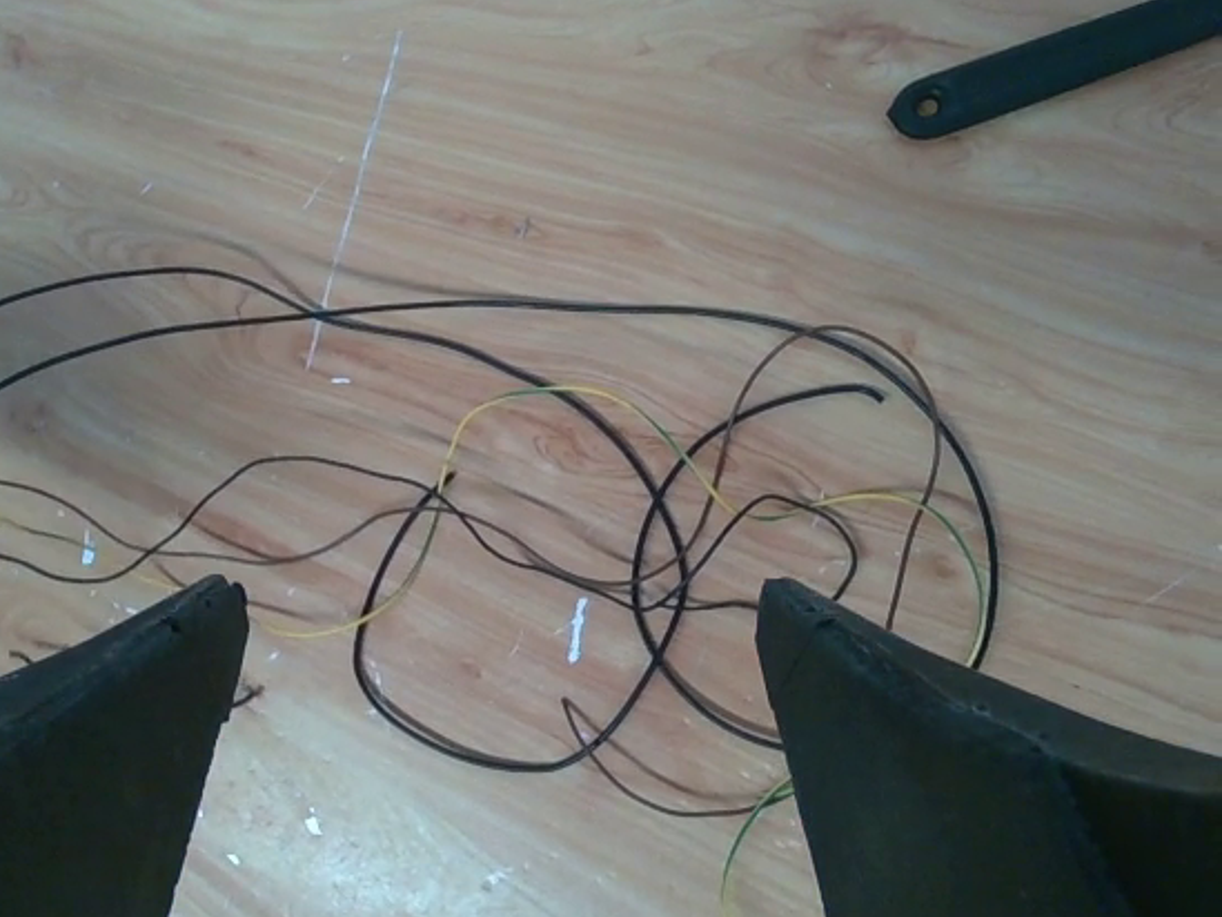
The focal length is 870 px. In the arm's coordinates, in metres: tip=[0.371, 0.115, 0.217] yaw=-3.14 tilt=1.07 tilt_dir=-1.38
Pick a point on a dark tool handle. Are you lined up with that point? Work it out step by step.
Dark tool handle: at (1031, 72)
Going straight down, the gripper lands at: (654, 619)
Offset right in the picture ≈ 0.145 m
Offset up in the picture ≈ 0.197 m
Picture right, in the arm's axes = (cos(yaw), sin(yaw)) = (cos(-3.14), sin(-3.14)) = (-1.000, -0.002)
Picture up, in the arm's axes = (-sin(yaw), cos(yaw)) = (0.002, -1.000)
Move = offset right * picture right + offset up * picture up = 0.145 * (-1.000, -0.002) + 0.197 * (0.002, -1.000) = (-0.145, -0.197) m
Goal = tip + move = (0.371, 0.115) + (-0.145, -0.197) = (0.226, -0.082) m
Length of the move = sqrt((-0.145)^2 + (-0.197)^2) = 0.245 m
Lined up (within 0.02 m)? 0.245 >= 0.02, so no
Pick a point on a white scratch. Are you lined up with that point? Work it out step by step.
White scratch: at (372, 127)
Going straight down, the gripper lands at: (654, 619)
Offset right in the picture ≈ -0.127 m
Offset up in the picture ≈ 0.232 m
Picture right, in the arm's axes = (cos(yaw), sin(yaw)) = (cos(-3.14), sin(-3.14)) = (-1.000, -0.002)
Picture up, in the arm's axes = (-sin(yaw), cos(yaw)) = (0.002, -1.000)
Move = offset right * picture right + offset up * picture up = -0.127 * (-1.000, -0.002) + 0.232 * (0.002, -1.000) = (0.127, -0.232) m
Goal = tip + move = (0.371, 0.115) + (0.127, -0.232) = (0.498, -0.117) m
Length of the move = sqrt(0.127^2 + (-0.232)^2) = 0.264 m
Lined up (within 0.02 m)? 0.264 >= 0.02, so no
